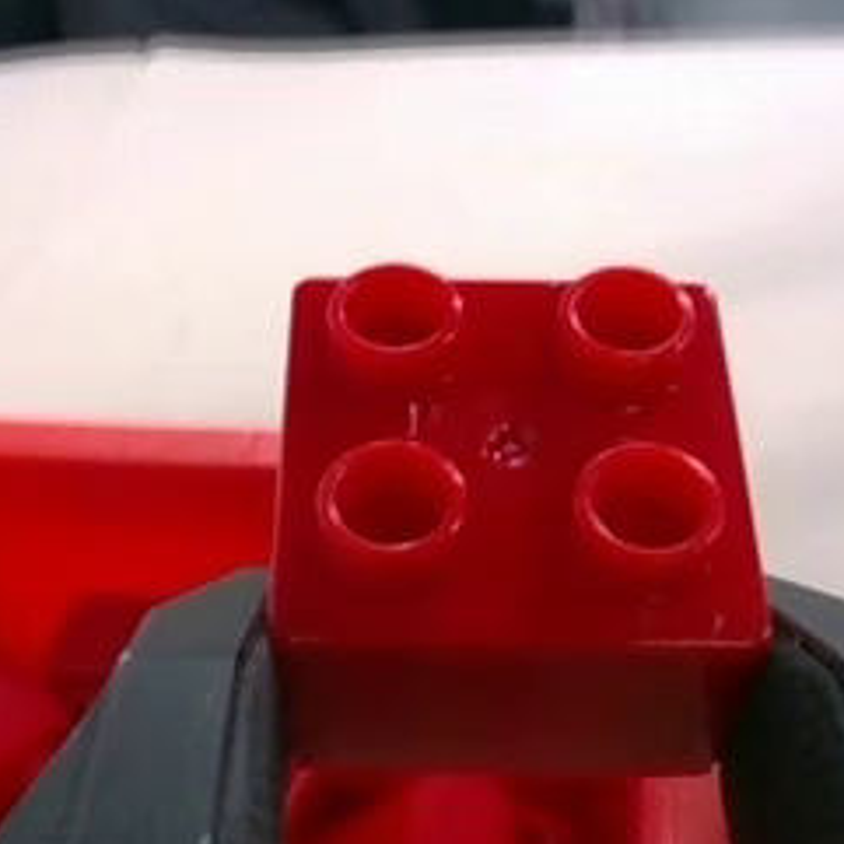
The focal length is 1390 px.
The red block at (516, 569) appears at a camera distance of 8.7 cm.
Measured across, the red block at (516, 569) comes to 3.0 cm.
